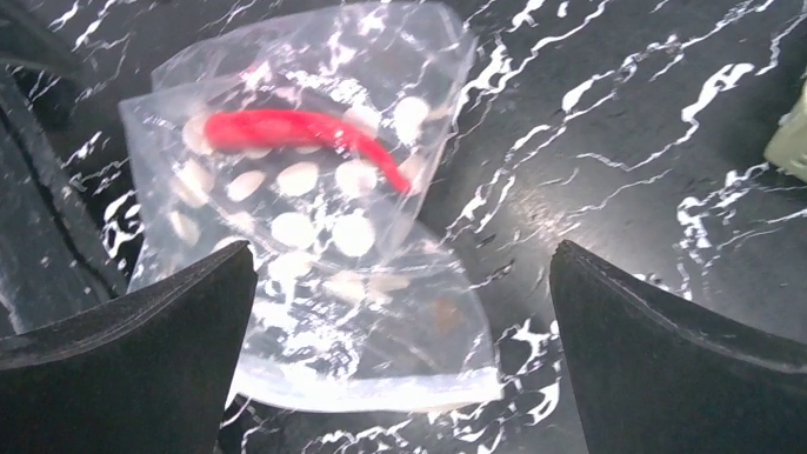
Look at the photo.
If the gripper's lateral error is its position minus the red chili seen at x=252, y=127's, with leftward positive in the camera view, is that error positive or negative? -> Negative
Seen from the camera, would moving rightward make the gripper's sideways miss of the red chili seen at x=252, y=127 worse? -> Yes
